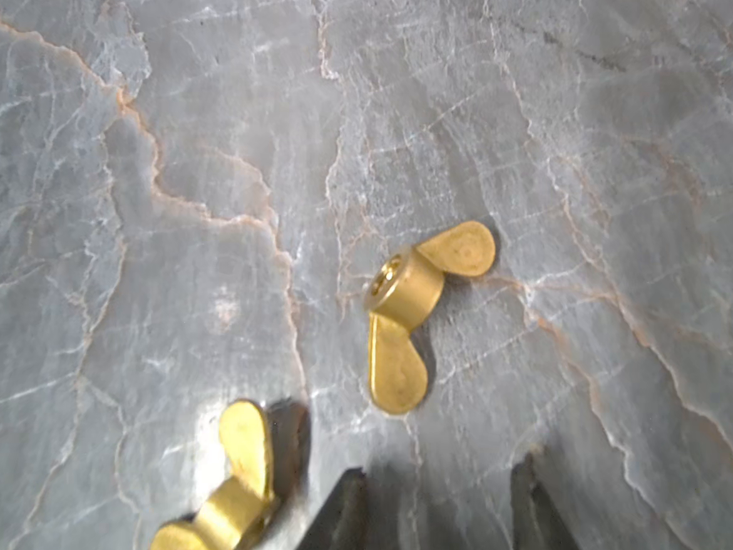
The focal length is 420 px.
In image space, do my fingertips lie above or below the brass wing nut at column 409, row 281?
below
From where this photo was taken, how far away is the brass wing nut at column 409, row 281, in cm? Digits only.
9.5
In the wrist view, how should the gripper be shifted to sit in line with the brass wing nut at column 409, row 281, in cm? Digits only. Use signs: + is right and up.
[-0.5, 4.1]
